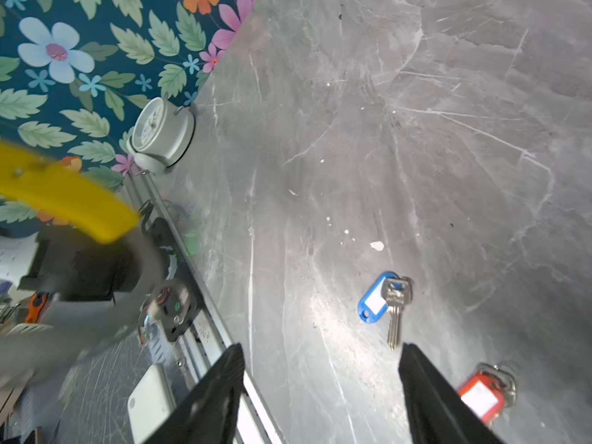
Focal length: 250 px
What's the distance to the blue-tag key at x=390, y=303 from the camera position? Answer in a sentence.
Looking through the camera, the blue-tag key at x=390, y=303 is about 214 mm away.
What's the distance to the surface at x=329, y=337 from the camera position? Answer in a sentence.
The range from the camera to the surface at x=329, y=337 is 241 mm.
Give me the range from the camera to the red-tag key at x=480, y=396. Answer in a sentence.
The estimated depth of the red-tag key at x=480, y=396 from the camera is 164 mm.
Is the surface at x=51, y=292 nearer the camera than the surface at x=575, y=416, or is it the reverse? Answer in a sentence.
In the depth comparison of the surface at x=51, y=292 and the surface at x=575, y=416, the closer one is the surface at x=575, y=416.
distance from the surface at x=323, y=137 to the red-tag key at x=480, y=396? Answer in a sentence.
In the real scene, the surface at x=323, y=137 and the red-tag key at x=480, y=396 are separated by 271 mm, point to point.
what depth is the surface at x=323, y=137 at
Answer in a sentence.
From the viewpoint of this photo, the surface at x=323, y=137 is 305 mm away.
